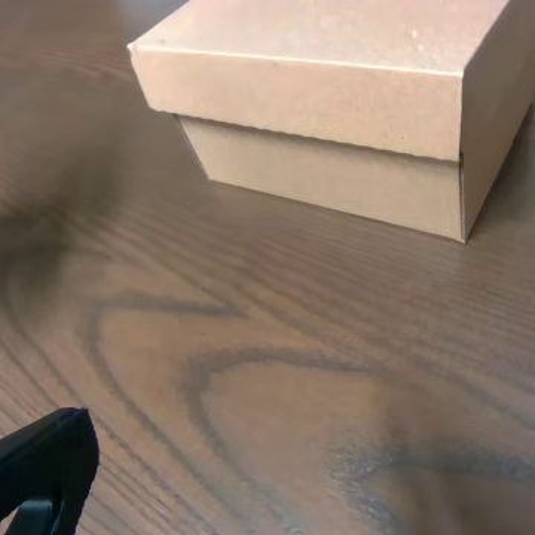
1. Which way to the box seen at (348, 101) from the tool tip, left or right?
right
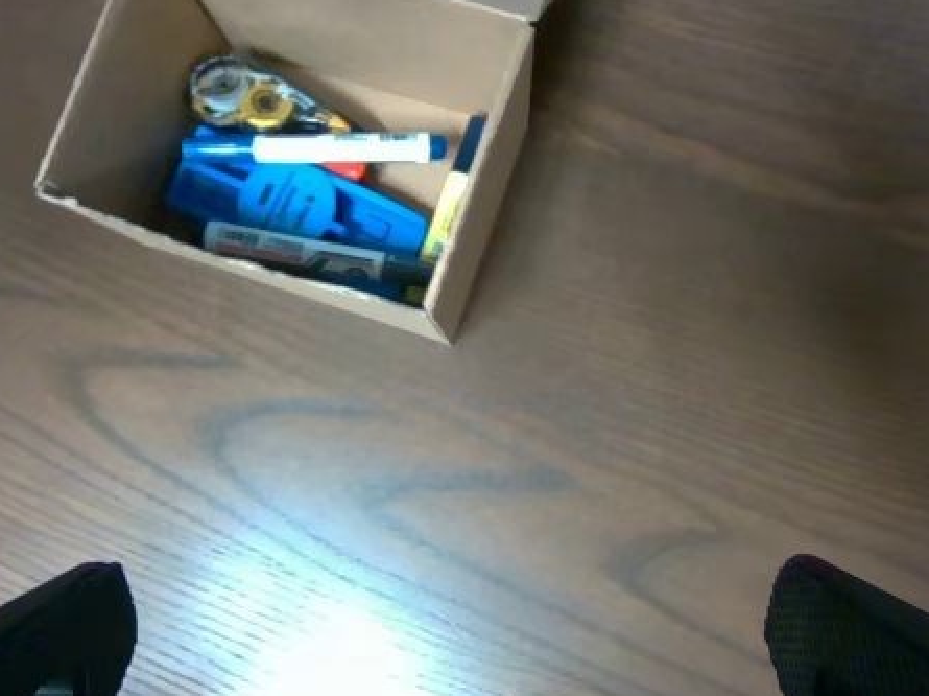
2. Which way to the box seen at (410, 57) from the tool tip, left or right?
left
